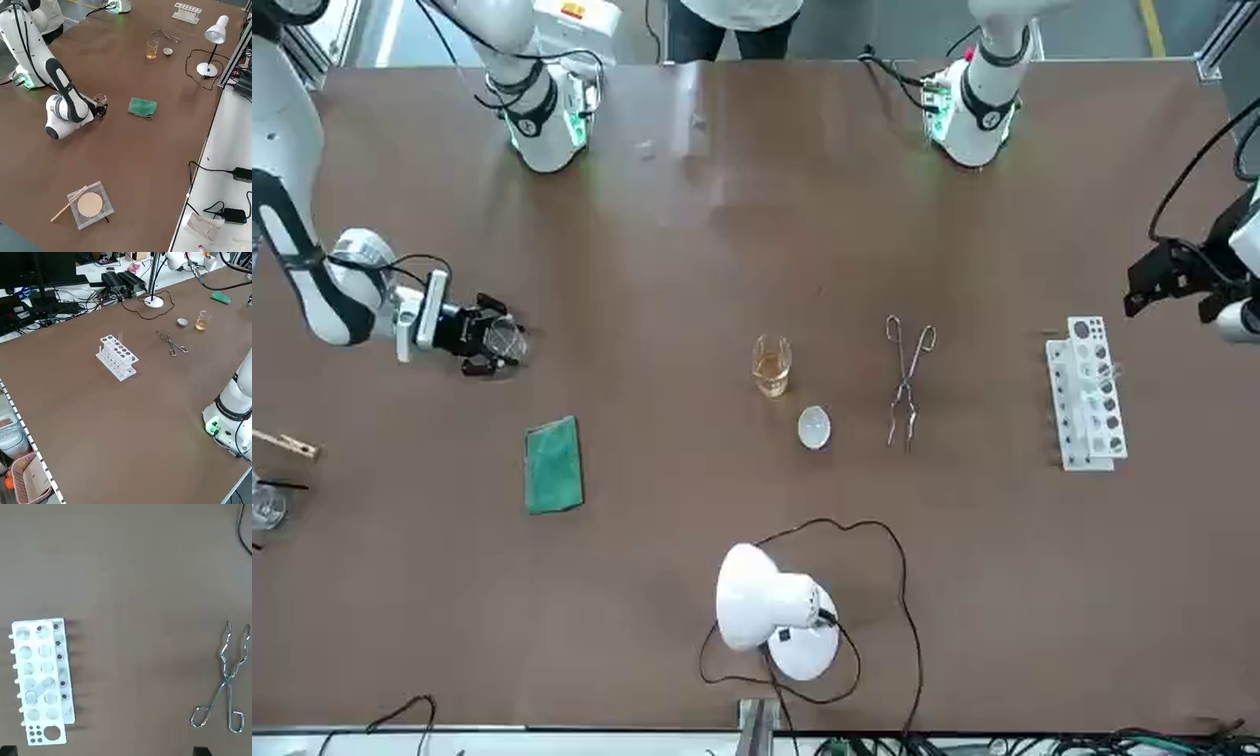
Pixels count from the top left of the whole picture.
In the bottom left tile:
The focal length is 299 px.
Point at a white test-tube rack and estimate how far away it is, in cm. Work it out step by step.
Location: (42, 681)
Endpoints: (36, 620), (49, 744)
Apparent size = √((49 - 36)² + (744 - 620)²) = 125 px
Real size ≈ 22.3 cm
Depth = focal length · real size / apparent size = 299 · 22.3 / 125 = 53.3 cm
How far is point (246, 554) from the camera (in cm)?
56.3
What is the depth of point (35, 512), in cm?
55.6
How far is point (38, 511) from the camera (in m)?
0.56
